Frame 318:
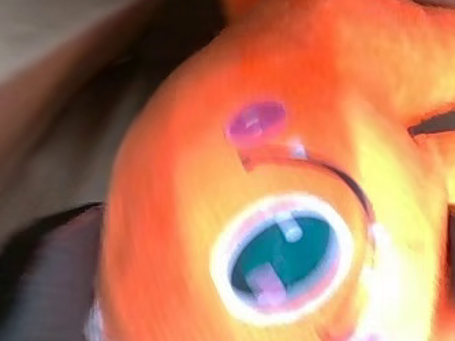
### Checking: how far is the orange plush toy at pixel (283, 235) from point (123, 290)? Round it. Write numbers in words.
three centimetres

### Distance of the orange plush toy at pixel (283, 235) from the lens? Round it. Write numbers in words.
nine centimetres

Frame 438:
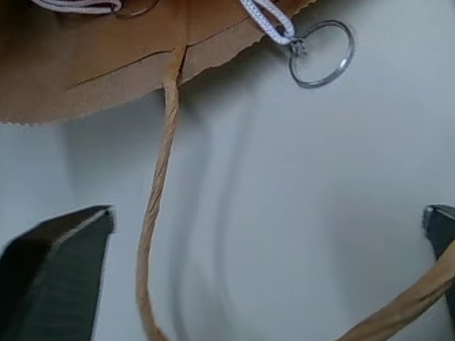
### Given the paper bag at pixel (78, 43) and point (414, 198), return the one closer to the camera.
point (414, 198)

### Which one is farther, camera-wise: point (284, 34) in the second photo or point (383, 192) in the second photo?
point (284, 34) in the second photo

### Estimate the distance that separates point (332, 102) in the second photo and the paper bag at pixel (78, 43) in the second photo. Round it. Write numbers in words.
nine centimetres

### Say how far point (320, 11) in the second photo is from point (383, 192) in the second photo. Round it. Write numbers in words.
six centimetres

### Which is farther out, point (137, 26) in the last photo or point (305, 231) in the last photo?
point (137, 26) in the last photo

